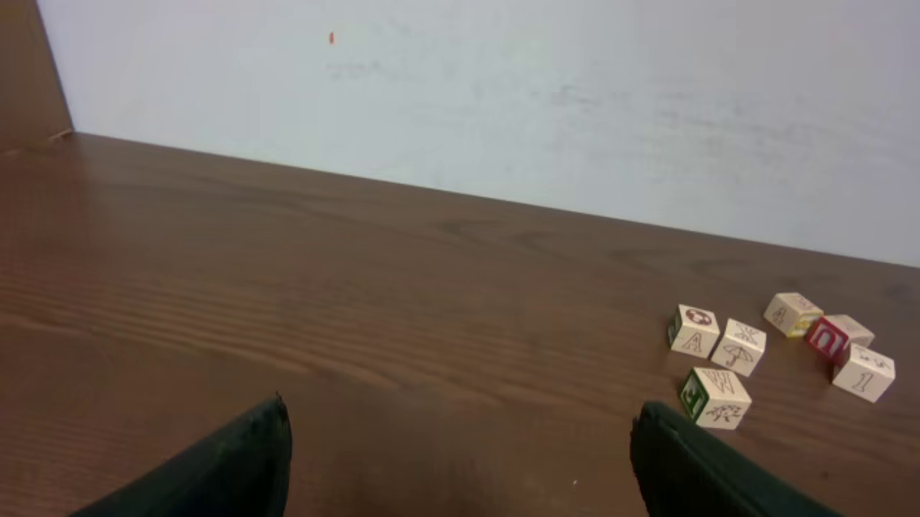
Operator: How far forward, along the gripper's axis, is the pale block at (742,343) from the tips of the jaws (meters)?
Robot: 0.230m.
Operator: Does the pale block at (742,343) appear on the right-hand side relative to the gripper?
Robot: Yes.
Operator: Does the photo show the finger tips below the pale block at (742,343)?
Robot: Yes.
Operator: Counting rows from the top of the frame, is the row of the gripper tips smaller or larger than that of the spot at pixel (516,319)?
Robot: Larger.
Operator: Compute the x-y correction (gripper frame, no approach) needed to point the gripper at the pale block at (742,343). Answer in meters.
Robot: 0.221m to the right, then 0.149m down.
